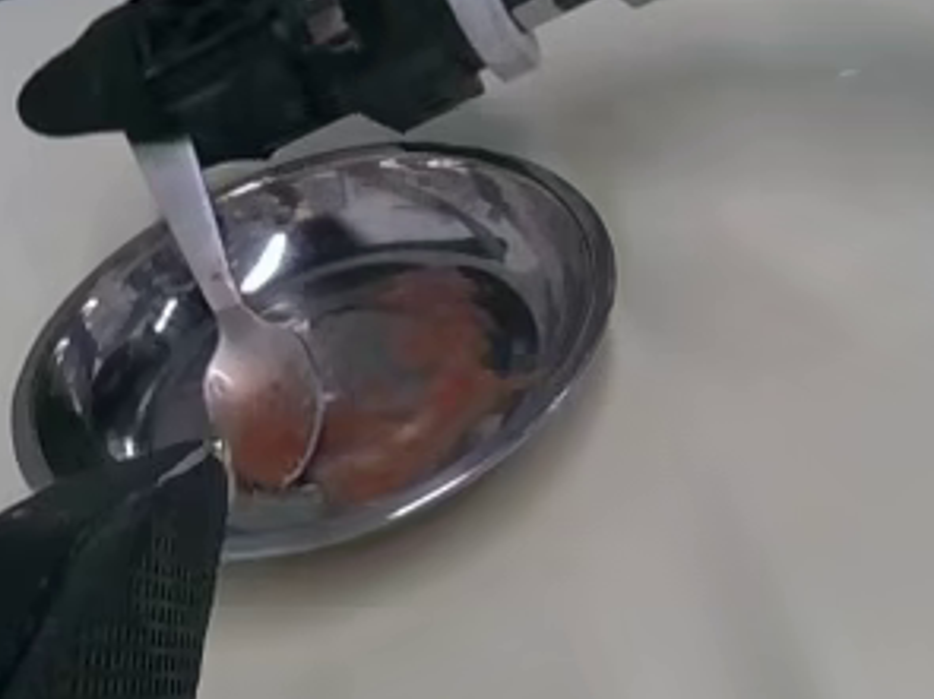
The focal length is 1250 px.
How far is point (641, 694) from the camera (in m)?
0.223
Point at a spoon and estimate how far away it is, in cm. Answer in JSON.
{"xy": [248, 330], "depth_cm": 30.0}
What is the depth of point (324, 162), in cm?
32.4
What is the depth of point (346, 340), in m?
0.304
